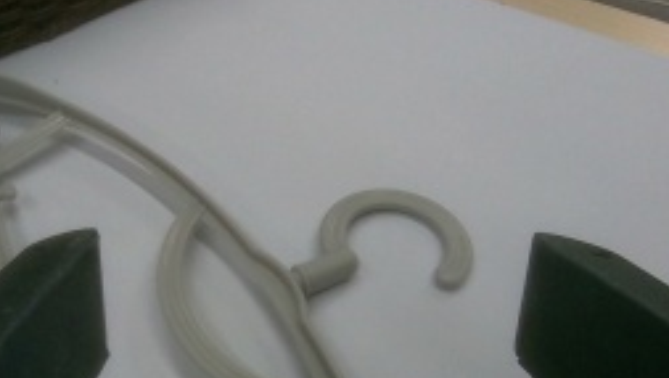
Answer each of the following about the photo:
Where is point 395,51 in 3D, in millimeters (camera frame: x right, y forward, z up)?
(37, 379, 87)

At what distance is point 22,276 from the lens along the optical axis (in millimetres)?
76

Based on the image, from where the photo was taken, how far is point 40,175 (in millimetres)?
274

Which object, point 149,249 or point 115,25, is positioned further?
point 115,25

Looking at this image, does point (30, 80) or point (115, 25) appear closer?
point (30, 80)

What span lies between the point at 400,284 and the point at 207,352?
0.085 meters

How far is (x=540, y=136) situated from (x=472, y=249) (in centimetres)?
9.9

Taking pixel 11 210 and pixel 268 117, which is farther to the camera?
pixel 268 117

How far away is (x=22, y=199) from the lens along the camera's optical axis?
0.260 m

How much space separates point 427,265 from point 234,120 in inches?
5.37

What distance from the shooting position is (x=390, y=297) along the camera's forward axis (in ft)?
0.766

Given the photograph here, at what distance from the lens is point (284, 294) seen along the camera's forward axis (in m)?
0.218

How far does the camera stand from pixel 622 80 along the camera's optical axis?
36.2 cm

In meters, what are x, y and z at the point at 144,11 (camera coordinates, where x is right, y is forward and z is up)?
(-0.137, 0.406, 0.128)

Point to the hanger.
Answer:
(255, 289)

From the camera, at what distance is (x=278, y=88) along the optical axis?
34.2cm

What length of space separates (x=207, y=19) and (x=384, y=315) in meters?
0.266

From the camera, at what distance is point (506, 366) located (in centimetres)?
21.4
